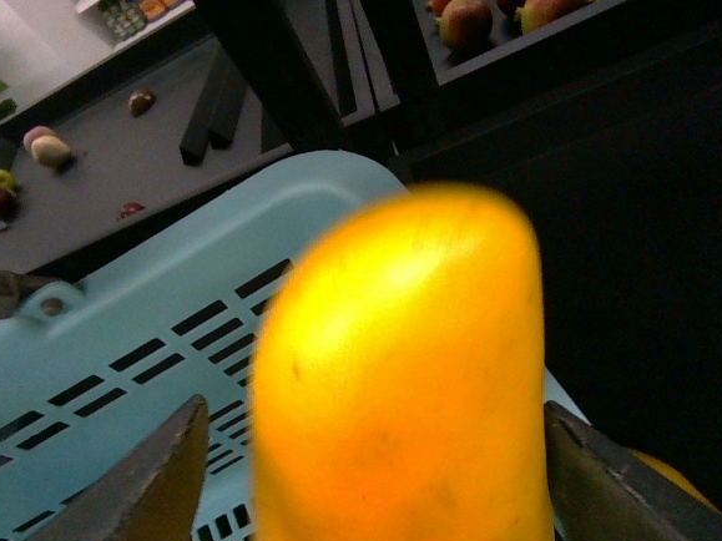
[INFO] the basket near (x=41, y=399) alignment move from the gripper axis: Left by 12.2 centimetres, then down by 6.1 centimetres
